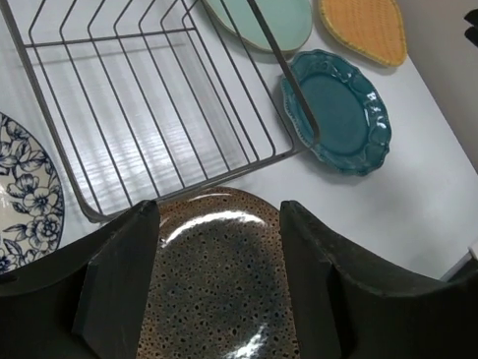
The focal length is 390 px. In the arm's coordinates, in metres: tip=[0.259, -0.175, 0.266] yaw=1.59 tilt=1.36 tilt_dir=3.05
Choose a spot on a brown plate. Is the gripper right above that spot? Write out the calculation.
Brown plate: at (217, 335)
Where the gripper would land: (107, 288)
Error right in the image ≈ 0.112 m
Error up in the image ≈ -0.040 m
Image right, in the arm's axes = (cos(yaw), sin(yaw)) = (cos(1.59), sin(1.59)) = (-0.019, 1.000)
Image up, in the arm's axes = (-sin(yaw), cos(yaw)) = (-1.000, -0.019)
Move = error right * image right + error up * image up = 0.112 * (-0.019, 1.000) + (-0.040) * (-1.000, -0.019) = (0.038, 0.113) m
New position = tip + move = (0.259, -0.175) + (0.038, 0.113) = (0.297, -0.062) m
Distance to move = sqrt(0.038^2 + 0.113^2) = 0.119 m
Lined up (within 0.02 m)? 0.119 >= 0.02, so no
